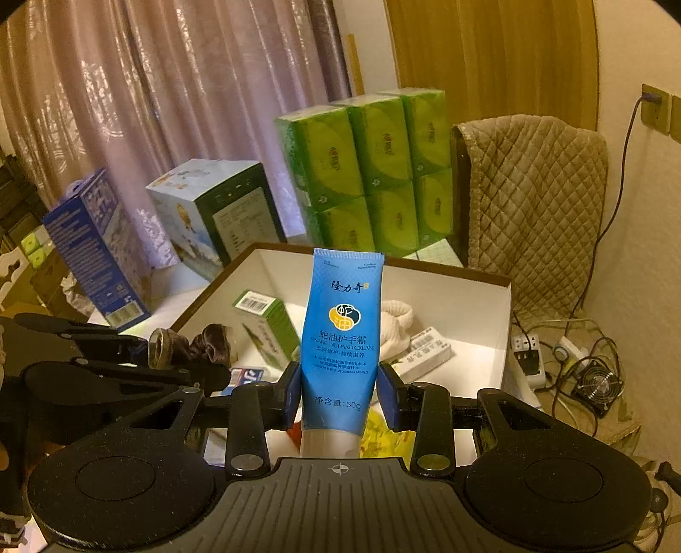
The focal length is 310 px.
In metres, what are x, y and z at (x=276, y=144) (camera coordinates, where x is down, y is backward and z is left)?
(-0.670, -1.289, 0.286)

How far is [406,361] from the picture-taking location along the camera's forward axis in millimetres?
348

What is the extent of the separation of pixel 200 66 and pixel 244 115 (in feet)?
1.049

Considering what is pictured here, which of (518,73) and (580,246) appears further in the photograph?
(580,246)

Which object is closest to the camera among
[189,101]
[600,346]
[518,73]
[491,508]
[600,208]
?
[491,508]

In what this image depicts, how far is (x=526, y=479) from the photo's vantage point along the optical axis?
0.154ft

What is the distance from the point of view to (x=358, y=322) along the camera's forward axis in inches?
6.24

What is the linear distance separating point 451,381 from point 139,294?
555 mm

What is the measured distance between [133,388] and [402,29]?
60.4 centimetres

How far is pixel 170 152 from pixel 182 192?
41.57 inches

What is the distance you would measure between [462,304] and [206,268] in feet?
1.416

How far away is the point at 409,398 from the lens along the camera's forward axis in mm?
99

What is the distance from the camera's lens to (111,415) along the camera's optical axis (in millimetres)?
99

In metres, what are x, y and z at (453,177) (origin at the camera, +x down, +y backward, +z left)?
(-0.215, -0.531, -0.207)

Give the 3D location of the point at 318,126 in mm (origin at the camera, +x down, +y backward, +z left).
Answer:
(-211, -361, 28)

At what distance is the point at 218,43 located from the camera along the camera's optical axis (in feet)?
3.113

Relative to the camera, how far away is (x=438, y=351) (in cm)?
34.9

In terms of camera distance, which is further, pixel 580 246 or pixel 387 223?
pixel 580 246

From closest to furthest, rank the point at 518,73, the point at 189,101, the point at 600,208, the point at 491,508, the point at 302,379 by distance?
the point at 491,508
the point at 302,379
the point at 518,73
the point at 600,208
the point at 189,101

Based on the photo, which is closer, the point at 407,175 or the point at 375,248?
the point at 407,175

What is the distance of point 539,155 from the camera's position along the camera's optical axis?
50.2 centimetres

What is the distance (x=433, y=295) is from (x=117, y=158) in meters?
1.595

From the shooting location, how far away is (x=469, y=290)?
32.2 cm
